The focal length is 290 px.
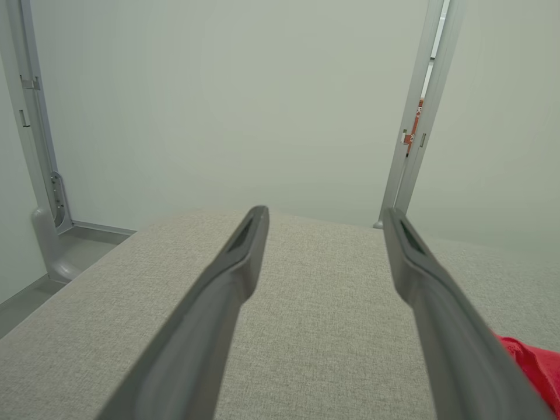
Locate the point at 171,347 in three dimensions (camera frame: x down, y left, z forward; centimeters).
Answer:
(2.9, 2.2, 6.3)

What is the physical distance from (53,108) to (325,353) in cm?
100.1

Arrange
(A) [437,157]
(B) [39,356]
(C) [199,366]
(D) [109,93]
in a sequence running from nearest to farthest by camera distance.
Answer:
(C) [199,366] < (B) [39,356] < (A) [437,157] < (D) [109,93]

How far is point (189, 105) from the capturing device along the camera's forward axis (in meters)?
0.78

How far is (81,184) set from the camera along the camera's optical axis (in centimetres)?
94.8

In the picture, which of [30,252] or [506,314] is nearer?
[506,314]

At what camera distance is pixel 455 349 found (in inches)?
2.23

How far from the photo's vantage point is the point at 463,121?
2.100 feet

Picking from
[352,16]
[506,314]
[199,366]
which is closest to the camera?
[199,366]

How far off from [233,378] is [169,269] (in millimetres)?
169

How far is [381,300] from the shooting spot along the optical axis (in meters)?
0.32

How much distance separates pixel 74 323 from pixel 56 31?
83.5cm

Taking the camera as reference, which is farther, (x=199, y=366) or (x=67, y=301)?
(x=67, y=301)

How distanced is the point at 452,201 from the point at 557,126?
11.89 inches

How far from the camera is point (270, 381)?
9.30 inches

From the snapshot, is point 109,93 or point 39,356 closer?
point 39,356

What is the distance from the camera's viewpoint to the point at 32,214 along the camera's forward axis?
0.69 metres

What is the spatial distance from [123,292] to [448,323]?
0.34 metres

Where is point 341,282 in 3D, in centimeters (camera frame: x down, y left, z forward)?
(8.8, -7.5, 34.1)

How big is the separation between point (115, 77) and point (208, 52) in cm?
27.1

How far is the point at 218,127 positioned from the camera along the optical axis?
787 mm

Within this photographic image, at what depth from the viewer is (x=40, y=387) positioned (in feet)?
0.78

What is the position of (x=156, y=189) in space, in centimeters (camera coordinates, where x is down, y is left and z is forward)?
(-6.3, 36.9, 90.4)
